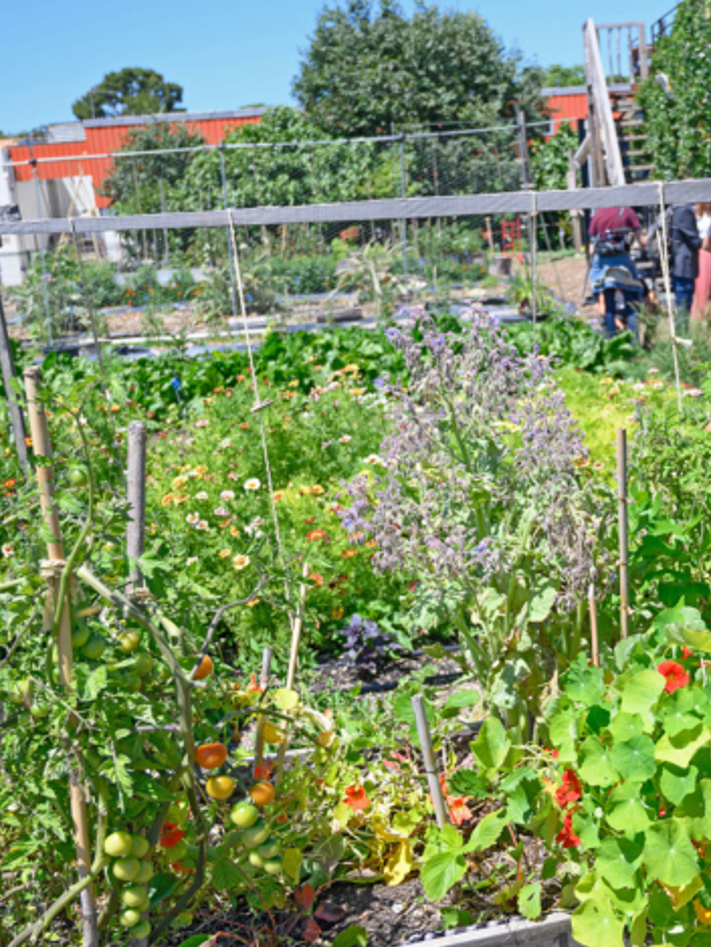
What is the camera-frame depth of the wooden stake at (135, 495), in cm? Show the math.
Edges: (137, 420), (134, 589)
Actual span across the line of sight ~ 26.6 cm
Apparent span = sqrt((137 - 134)**2 + (589 - 420)**2) = 169 px
Focal length ~ 1080 px
Depth = focal length * actual span / apparent span = 1080 * 26.6 / 169 = 170.0 cm
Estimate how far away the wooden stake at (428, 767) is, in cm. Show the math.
Edges: (415, 694), (443, 824)
Actual span across the line of sight ~ 24.0 cm
Apparent span = sqrt((443 - 415)**2 + (824 - 694)**2) = 133 px
Depth = focal length * actual span / apparent span = 1080 * 24.0 / 133 = 194.9 cm
